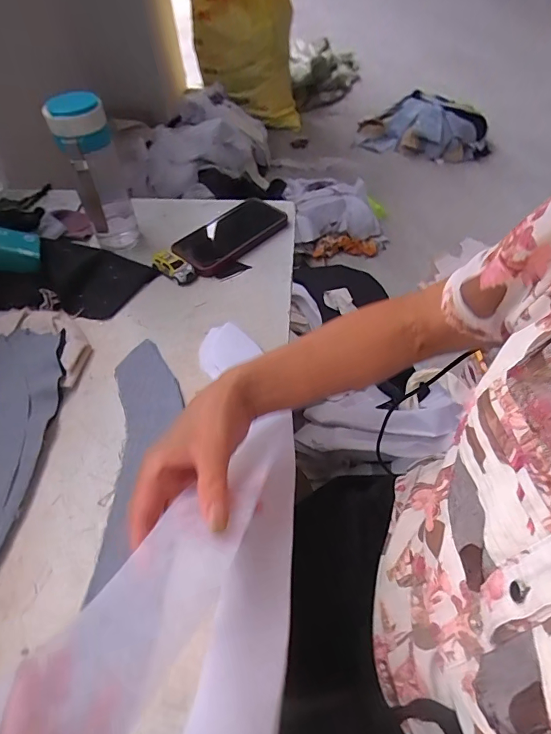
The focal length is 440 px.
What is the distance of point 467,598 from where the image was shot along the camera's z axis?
274mm

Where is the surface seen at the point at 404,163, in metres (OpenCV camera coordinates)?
(0.451, -0.713, 1.529)

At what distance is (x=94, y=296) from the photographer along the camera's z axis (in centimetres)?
55.8

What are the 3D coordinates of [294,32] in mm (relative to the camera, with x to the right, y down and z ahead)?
(80, -1405, 1832)

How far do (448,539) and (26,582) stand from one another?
0.333 metres

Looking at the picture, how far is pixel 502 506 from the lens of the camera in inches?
9.27

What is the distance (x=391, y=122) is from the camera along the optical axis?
5.055 feet

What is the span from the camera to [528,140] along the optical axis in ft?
4.872

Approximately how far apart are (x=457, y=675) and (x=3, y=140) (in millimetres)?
765

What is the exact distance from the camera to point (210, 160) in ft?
4.244

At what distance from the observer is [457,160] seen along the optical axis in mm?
1509

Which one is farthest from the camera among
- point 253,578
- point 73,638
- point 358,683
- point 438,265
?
point 438,265

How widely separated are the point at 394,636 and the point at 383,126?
1734mm

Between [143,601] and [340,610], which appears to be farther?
[340,610]

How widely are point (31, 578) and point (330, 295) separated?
2.706 ft

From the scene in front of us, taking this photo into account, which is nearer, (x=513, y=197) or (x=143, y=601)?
(x=143, y=601)

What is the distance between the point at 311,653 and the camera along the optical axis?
409mm

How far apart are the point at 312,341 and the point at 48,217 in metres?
0.482

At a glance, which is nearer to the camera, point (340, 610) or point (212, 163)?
point (340, 610)

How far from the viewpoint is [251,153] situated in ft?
4.732

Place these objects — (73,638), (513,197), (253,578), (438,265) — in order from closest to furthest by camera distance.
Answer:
(73,638)
(253,578)
(438,265)
(513,197)

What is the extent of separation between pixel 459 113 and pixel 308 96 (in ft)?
2.025

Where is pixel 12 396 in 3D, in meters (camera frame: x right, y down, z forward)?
(-0.275, 0.031, 0.457)
